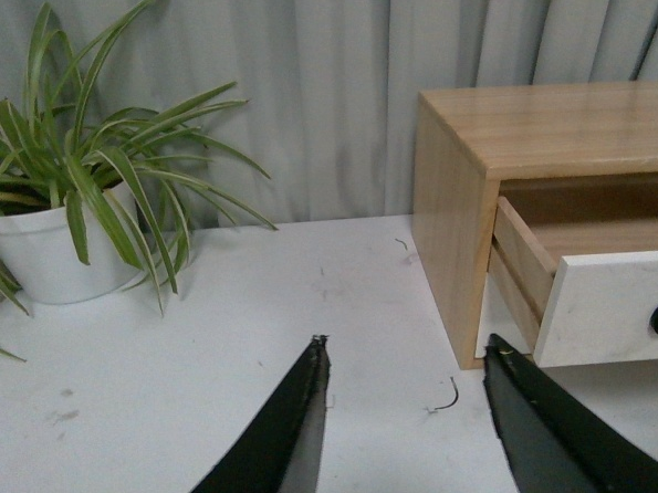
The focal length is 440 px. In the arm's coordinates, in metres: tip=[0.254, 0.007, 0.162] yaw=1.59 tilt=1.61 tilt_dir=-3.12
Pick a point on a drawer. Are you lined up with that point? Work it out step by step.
Drawer: at (619, 304)
Spot straight below the gripper: below the image
Offset right in the image ≈ 0.142 m
Offset up in the image ≈ 0.121 m
Image right, in the arm's axes = (cos(yaw), sin(yaw)) = (cos(1.59), sin(1.59)) = (-0.019, 1.000)
Image up, in the arm's axes = (-sin(yaw), cos(yaw)) = (-1.000, -0.019)
Move = offset right × image right + offset up × image up = 0.142 × (-0.019, 1.000) + 0.121 × (-1.000, -0.019) = (-0.124, 0.140) m
Target = tip + move = (0.254, 0.007) + (-0.124, 0.140) = (0.130, 0.147) m
Length of the move = √((-0.124)² + 0.140²) = 0.187 m
Lined up (within 0.02 m)? 0.187 ≥ 0.02, so no
